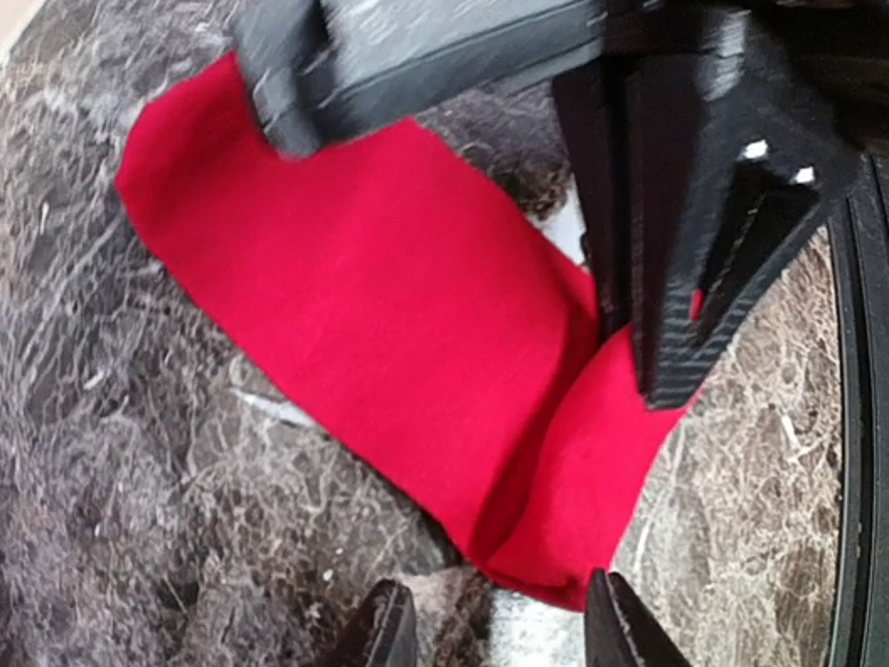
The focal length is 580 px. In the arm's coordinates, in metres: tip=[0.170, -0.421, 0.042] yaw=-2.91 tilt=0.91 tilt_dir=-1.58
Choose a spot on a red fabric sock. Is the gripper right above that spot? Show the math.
Red fabric sock: at (372, 272)
Going straight down, the gripper lands at: (456, 589)
Offset right in the picture ≈ -0.024 m
Offset up in the picture ≈ 0.073 m
Picture right, in the arm's axes = (cos(yaw), sin(yaw)) = (cos(-2.91), sin(-2.91)) = (-0.973, -0.230)
Picture up, in the arm's axes = (-sin(yaw), cos(yaw)) = (0.230, -0.973)
Move = offset right * picture right + offset up * picture up = -0.024 * (-0.973, -0.230) + 0.073 * (0.230, -0.973) = (0.040, -0.066) m
Target = tip + move = (0.170, -0.421) + (0.040, -0.066) = (0.210, -0.487) m
Length of the move = sqrt(0.040^2 + (-0.066)^2) = 0.077 m
Lined up (within 0.02 m)? 0.077 >= 0.02, so no
